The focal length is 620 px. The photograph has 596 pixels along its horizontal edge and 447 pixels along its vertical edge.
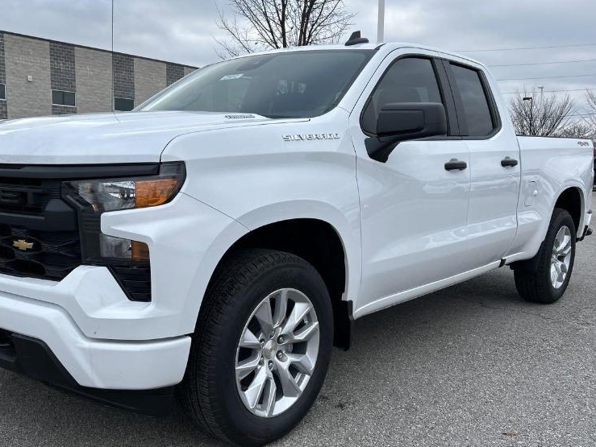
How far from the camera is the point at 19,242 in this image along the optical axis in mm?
2277

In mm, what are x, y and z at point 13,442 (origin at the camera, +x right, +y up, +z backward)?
(-1252, -966, -2630)

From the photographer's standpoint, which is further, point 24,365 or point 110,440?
point 110,440

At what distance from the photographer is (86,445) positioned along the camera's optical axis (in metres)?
2.64

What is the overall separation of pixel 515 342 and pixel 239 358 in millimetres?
2447

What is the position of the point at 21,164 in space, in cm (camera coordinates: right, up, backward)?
(-102, 22, -223)

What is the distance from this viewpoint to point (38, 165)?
220 cm

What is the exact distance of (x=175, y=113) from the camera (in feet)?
10.2

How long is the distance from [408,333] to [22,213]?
2948 mm

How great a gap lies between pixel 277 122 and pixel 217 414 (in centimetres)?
125

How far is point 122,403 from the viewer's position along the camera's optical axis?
2.24 meters

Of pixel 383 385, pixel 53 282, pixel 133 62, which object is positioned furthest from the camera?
pixel 133 62

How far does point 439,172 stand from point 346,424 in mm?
1529

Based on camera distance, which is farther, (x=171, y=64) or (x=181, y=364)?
(x=171, y=64)

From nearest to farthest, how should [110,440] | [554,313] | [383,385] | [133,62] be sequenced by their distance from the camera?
[110,440] < [383,385] < [554,313] < [133,62]

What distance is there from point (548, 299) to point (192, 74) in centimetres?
343

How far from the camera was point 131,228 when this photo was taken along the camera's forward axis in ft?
6.92

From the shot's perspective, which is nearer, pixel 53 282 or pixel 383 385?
pixel 53 282

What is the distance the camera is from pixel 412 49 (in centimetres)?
382

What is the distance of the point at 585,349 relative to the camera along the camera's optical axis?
13.9 ft

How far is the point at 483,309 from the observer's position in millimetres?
5192

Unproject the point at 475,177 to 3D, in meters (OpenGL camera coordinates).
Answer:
(1.11, 0.29, -4.00)

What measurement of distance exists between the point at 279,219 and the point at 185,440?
1.09 meters
